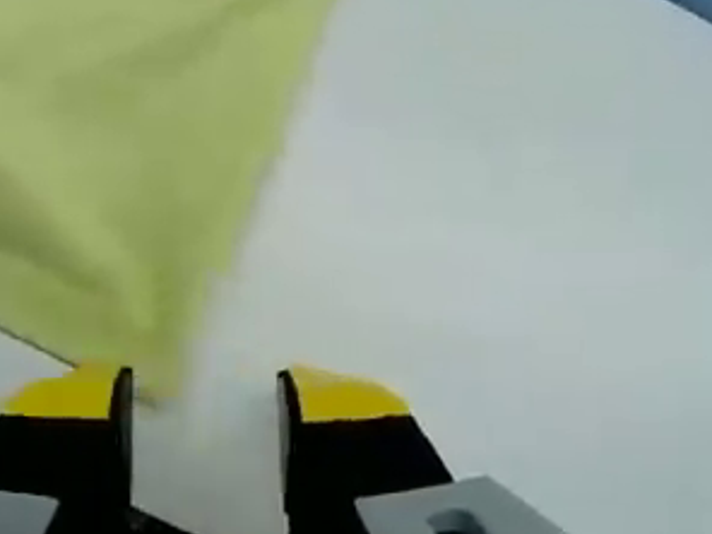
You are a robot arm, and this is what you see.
Work out how far the table at (580, 244) is from the camera's viewpoint. In meters, please. Approximately 0.159m.
Work out how far the shirt at (73, 25) is from the camera's viewpoint. In meters, please. It's about 0.155m away.
what is distance of pixel (453, 299) to the camera
In meters, please. I'd say 0.149m.
